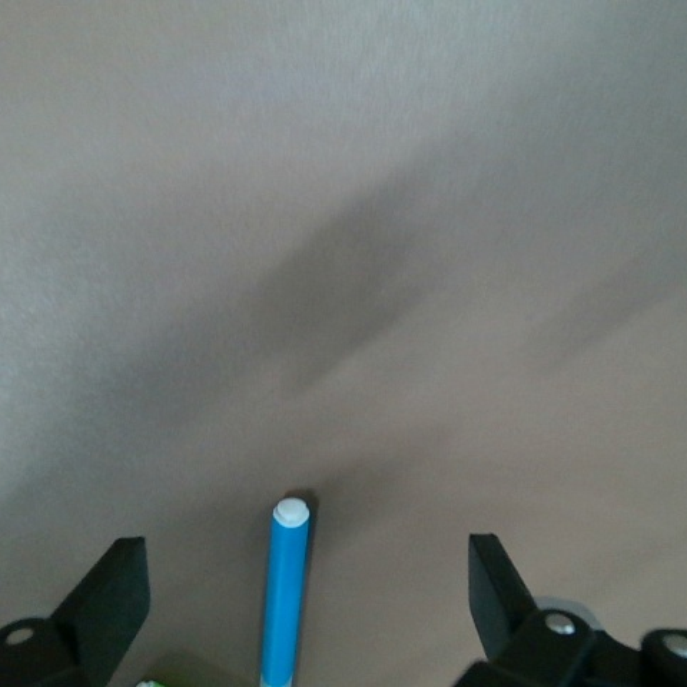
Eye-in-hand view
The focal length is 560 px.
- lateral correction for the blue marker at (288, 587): Left
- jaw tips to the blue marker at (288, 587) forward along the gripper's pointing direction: 6 cm
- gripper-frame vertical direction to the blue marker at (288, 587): Down
